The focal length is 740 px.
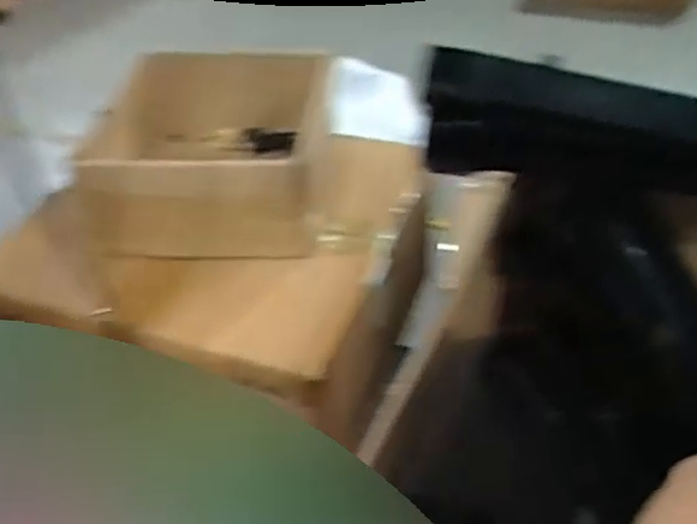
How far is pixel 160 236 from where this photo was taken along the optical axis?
3.425 ft

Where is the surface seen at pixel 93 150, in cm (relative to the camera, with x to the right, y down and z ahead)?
(-37.2, -16.2, 107.6)

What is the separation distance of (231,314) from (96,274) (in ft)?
0.661

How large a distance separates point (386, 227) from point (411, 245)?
0.044m

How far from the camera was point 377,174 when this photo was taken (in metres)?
1.041

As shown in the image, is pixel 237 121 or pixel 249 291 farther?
pixel 237 121

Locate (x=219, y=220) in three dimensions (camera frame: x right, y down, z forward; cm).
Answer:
(-18.1, -5.8, 103.5)

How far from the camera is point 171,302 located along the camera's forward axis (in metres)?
1.047

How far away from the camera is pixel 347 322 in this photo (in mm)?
996

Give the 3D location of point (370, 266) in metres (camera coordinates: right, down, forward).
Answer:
(0.031, 0.006, 1.027)

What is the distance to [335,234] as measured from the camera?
3.428 ft

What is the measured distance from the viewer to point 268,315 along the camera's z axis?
1018mm

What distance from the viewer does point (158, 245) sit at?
1045mm

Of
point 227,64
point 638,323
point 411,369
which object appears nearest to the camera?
point 411,369

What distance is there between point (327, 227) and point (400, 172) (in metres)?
0.131

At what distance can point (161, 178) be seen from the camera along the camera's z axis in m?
1.031

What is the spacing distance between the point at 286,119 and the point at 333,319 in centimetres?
41.1

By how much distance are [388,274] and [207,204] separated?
10.68 inches

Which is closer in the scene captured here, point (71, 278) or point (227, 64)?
point (71, 278)

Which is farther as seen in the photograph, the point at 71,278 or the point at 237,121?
the point at 237,121

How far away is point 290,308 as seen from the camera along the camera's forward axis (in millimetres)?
1017

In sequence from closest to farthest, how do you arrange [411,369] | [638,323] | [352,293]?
[411,369] < [638,323] < [352,293]

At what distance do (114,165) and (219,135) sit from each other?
0.824 ft
